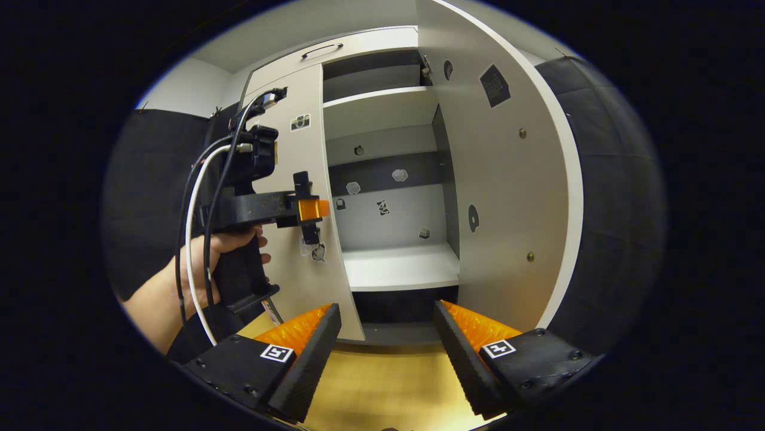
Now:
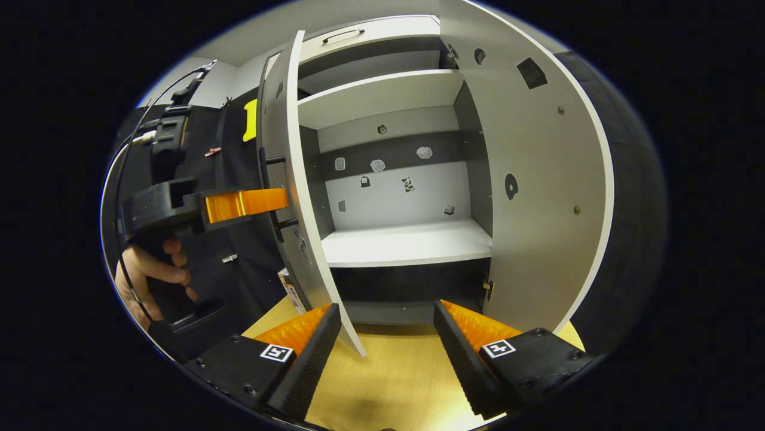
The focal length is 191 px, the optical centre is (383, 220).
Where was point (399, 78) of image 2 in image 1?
[372, 99]
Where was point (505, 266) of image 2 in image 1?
[472, 293]
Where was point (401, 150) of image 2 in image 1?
[377, 172]
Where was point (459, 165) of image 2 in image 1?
[435, 188]
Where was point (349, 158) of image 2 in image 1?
hidden
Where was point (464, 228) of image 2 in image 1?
[437, 254]
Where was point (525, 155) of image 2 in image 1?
[487, 183]
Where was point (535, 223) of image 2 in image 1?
[496, 259]
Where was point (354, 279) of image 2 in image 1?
hidden
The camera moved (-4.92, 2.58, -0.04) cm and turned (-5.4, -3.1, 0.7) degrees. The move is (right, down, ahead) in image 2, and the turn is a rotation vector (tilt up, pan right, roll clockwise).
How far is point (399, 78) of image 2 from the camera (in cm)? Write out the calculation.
Match in image 1: (372, 99)
Lens distortion: too large to triangulate
Estimated depth ≈ 32.8 cm
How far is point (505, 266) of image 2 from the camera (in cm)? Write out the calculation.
Match in image 1: (472, 293)
Lens distortion: too large to triangulate
Estimated depth ≈ 27.3 cm
